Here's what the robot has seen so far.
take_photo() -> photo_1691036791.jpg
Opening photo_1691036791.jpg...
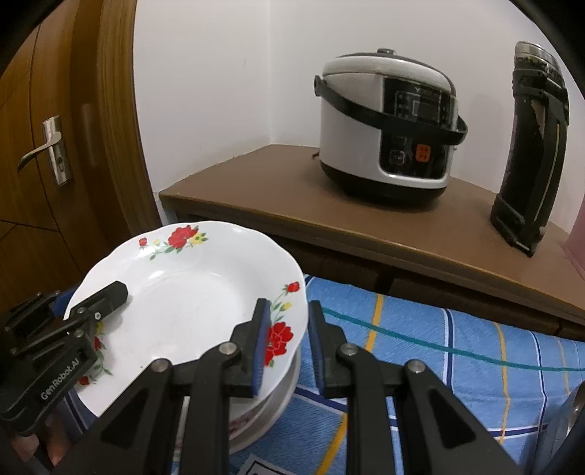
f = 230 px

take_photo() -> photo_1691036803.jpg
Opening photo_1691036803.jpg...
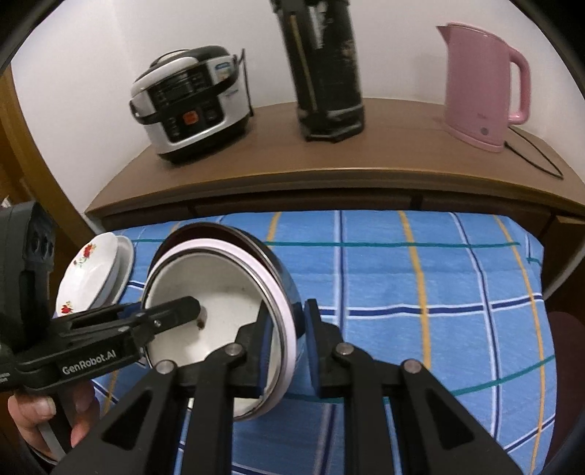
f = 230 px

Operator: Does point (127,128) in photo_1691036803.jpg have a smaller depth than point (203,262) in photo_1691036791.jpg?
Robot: nope
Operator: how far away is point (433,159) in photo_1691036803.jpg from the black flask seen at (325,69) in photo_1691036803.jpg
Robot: 19.0 centimeters
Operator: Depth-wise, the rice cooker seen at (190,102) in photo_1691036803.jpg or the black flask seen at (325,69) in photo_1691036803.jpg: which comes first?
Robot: the black flask
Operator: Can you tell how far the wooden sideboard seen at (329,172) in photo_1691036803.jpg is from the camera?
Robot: 26.0 centimeters
